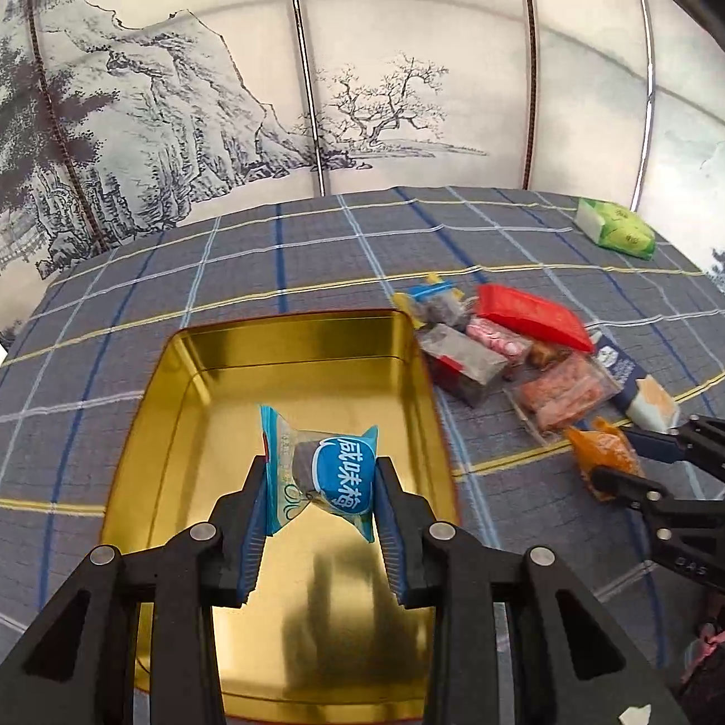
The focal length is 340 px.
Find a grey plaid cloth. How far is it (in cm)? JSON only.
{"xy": [39, 459], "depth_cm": 23.3}
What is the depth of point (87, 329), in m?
0.357
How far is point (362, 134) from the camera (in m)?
0.558
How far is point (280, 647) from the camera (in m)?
0.141
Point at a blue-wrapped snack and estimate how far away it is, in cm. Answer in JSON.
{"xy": [327, 469], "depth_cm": 10.6}
